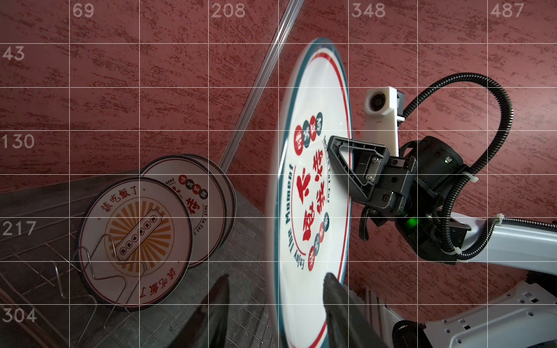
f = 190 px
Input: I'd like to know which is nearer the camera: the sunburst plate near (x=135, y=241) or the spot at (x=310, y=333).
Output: spot at (x=310, y=333)
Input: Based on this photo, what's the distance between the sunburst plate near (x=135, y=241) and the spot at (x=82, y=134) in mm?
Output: 286
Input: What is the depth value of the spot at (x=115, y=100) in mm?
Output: 429
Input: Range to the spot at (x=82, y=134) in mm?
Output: 415
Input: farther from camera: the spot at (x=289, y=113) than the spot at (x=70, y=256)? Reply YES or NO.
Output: NO
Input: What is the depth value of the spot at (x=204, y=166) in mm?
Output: 354
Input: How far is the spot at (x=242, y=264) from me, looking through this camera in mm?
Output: 498
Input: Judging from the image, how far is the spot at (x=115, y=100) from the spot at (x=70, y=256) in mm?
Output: 297
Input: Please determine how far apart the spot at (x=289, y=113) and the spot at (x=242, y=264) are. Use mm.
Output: 492
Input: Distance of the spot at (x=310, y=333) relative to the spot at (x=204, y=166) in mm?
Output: 294
